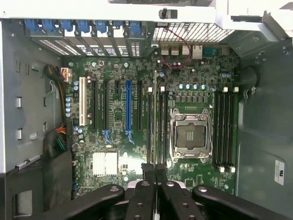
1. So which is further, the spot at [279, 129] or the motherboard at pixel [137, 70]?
The motherboard at pixel [137, 70].
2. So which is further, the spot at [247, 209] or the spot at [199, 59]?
The spot at [199, 59].
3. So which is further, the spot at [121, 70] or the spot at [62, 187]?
The spot at [121, 70].
